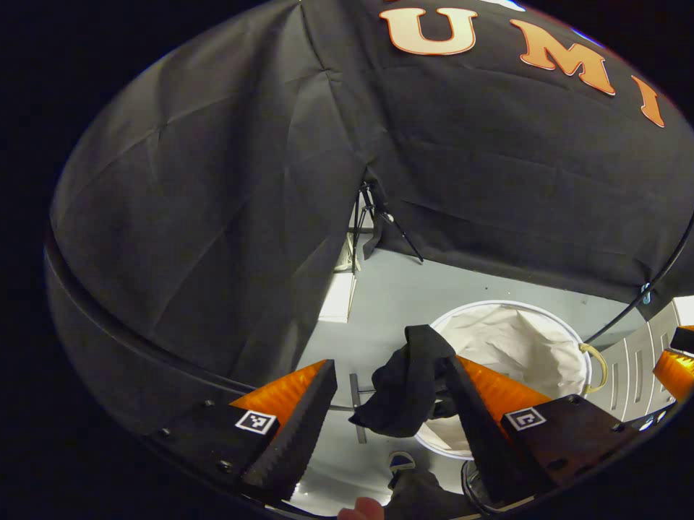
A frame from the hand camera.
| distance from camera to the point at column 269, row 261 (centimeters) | 74.2 |
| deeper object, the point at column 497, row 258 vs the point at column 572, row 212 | point at column 497, row 258 |
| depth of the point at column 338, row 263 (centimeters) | 102.5 |
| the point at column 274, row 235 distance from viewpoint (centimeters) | 73.2 |
